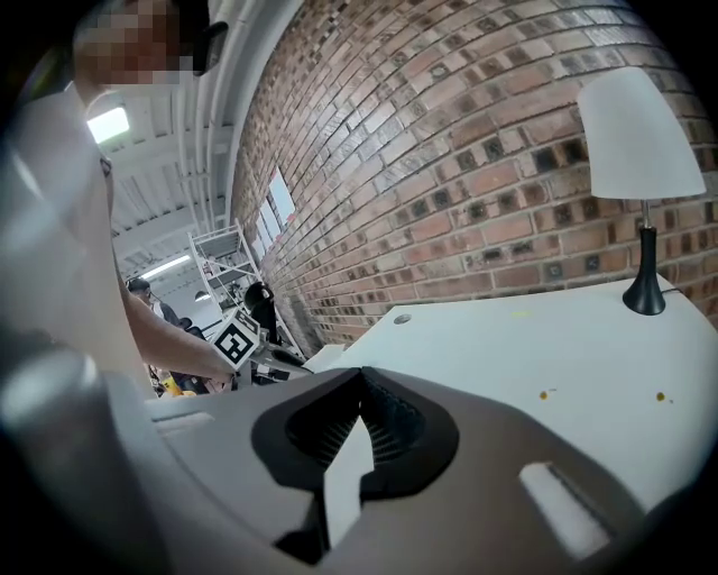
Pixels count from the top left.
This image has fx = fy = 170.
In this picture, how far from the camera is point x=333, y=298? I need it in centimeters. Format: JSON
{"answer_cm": 94.6}

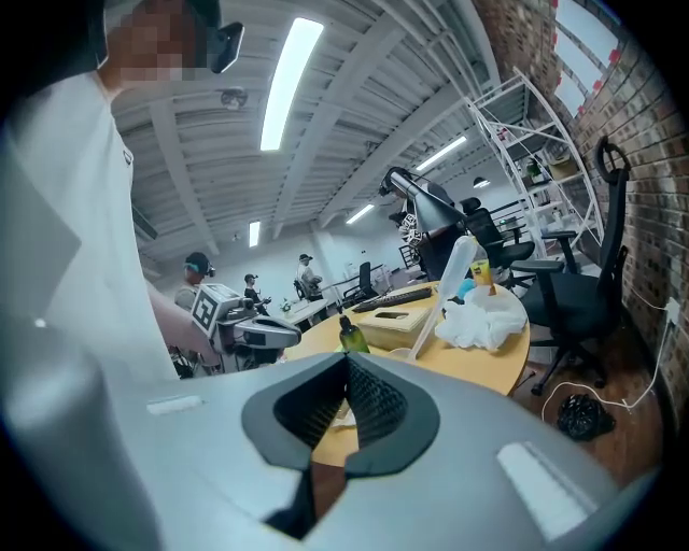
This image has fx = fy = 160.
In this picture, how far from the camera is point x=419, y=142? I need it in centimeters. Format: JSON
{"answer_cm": 262.6}

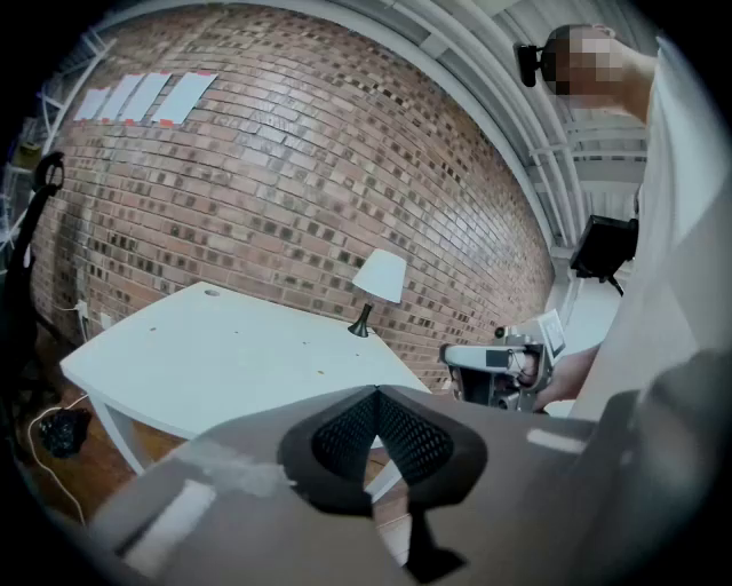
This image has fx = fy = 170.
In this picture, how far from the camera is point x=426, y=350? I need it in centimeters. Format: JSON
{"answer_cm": 113.2}

